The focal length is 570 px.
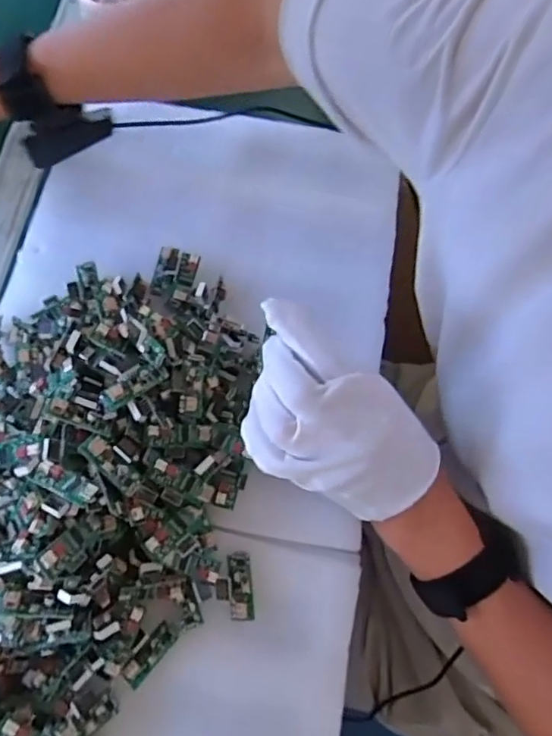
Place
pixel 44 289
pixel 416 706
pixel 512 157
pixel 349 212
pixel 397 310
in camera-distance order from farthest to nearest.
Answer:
pixel 397 310 > pixel 416 706 > pixel 349 212 > pixel 44 289 > pixel 512 157

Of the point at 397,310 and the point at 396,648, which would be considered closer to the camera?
the point at 396,648

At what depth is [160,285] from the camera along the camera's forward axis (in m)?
0.41

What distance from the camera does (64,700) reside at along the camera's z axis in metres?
0.31

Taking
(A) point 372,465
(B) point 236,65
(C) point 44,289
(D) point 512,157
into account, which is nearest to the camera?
(D) point 512,157

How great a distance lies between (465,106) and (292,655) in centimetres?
31.2

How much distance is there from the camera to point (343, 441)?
1.006 ft

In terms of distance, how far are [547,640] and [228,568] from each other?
191 millimetres

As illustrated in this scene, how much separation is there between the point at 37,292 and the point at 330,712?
0.33 m

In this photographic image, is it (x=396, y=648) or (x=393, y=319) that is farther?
(x=393, y=319)

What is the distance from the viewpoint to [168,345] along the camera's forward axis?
1.155ft

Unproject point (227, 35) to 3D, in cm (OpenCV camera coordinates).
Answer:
(-3.1, -20.7, 34.5)

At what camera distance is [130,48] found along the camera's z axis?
0.35 metres

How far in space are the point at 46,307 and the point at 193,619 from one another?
9.10 inches

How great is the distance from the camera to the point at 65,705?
0.31 metres

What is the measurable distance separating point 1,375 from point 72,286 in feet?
0.26

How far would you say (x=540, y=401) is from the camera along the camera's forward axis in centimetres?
29.6

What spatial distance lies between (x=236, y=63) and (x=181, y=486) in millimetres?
272

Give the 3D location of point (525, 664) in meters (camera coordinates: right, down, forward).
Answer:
(0.147, 0.176, 0.358)

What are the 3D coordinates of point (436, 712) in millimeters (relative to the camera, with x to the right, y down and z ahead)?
(141, 307, 531)

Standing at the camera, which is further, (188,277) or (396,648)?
(396,648)

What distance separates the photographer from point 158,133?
43.9 centimetres

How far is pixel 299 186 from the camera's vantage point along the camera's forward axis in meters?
0.44
